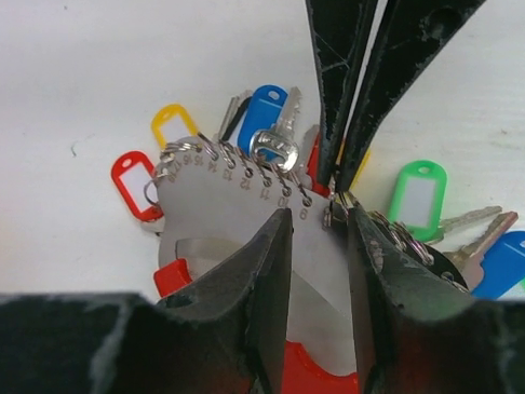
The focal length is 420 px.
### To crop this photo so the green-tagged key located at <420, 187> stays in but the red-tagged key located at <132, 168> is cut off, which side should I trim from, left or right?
left

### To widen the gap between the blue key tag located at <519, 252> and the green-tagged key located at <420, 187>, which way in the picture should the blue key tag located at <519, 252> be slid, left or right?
right

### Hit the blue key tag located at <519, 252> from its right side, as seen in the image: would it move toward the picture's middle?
yes

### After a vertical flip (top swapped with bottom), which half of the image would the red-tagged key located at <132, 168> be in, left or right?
left

